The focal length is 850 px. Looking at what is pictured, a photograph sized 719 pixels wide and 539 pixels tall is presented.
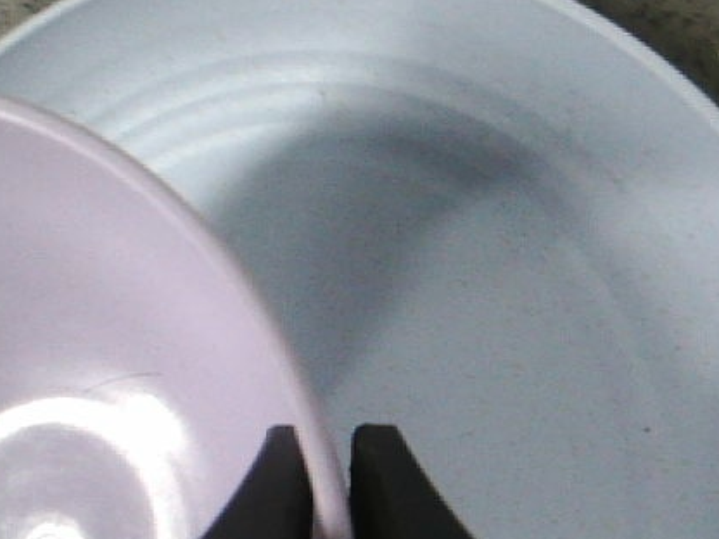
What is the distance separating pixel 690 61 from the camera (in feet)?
0.598

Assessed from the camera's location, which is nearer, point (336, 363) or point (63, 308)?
point (63, 308)

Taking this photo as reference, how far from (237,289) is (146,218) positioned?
0.066 ft

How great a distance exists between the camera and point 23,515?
15.9cm

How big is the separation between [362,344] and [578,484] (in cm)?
5.0

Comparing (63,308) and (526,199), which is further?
(526,199)

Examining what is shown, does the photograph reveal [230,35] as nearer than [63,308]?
No

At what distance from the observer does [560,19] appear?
0.160m

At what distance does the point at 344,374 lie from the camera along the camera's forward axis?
17.8 centimetres

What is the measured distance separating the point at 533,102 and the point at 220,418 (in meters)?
0.084

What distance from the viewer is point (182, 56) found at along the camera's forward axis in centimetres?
18.4

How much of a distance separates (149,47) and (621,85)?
0.097 metres

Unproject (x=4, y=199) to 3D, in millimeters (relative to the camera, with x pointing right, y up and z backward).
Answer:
(-56, 11, -134)

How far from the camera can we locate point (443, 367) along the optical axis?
173mm

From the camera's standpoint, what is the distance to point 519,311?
0.560 feet

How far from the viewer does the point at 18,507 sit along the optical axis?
0.159 m

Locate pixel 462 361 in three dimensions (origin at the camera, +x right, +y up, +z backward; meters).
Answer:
(0.021, -0.019, -0.172)

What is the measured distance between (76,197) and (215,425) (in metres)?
0.047

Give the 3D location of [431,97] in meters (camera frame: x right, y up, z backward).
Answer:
(0.015, 0.035, -0.175)

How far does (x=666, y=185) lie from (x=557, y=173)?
2.0 centimetres

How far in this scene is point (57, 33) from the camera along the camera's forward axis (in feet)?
0.600
